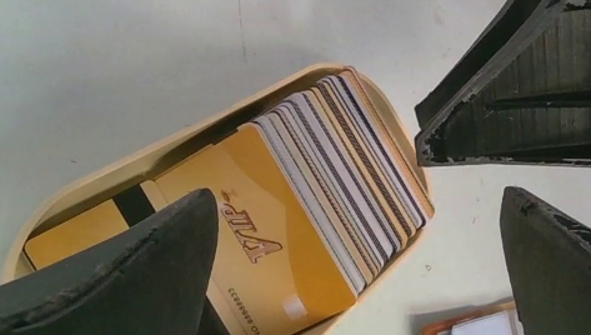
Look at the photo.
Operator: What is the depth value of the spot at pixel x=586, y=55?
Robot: 18 cm
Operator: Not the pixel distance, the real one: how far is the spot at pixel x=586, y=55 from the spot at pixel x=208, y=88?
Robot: 18 cm
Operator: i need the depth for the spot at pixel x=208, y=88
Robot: 28 cm
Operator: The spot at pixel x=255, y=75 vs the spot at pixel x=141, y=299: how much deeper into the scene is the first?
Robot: 19 cm
